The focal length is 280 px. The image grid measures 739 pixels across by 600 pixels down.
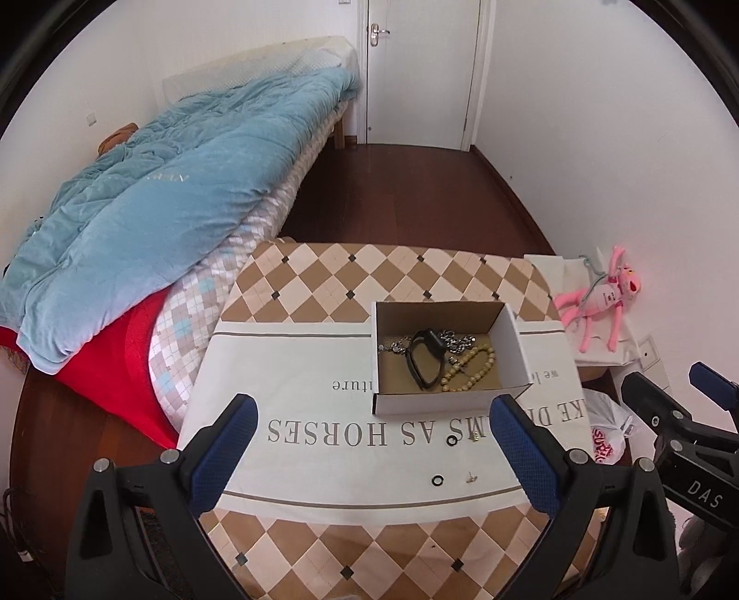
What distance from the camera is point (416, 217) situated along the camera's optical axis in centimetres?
135.6

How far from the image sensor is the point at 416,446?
0.993 feet

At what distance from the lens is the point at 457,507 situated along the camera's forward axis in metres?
0.255

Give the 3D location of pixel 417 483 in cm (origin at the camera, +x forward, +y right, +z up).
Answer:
(27.4, 5.2, -19.2)

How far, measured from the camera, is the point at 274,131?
0.581m

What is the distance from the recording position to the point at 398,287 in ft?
1.483

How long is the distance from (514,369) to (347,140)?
2.262 metres

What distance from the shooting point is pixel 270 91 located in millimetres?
1181

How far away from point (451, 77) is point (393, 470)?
2354 mm

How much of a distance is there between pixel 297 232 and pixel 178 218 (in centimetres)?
92.9

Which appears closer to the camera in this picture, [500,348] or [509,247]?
[500,348]

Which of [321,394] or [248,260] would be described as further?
[248,260]

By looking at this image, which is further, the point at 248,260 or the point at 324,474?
the point at 248,260

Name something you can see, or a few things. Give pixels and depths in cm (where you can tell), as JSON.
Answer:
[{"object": "blue quilt", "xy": [162, 194], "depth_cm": 34.9}, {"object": "white cardboard box", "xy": [515, 344], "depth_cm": 31.6}, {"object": "cloth-covered table", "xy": [324, 369], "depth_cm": 36.2}, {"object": "red cloth", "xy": [120, 364]}, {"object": "tan bead bracelet", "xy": [471, 369]}, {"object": "black wristband", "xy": [425, 362], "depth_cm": 36.9}]

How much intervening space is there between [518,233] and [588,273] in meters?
0.599

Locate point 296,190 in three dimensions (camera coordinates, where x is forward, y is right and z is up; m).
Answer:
(0.725, -0.212, 0.344)

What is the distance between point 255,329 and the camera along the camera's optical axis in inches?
15.61

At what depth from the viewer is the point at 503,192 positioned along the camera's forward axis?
1580mm
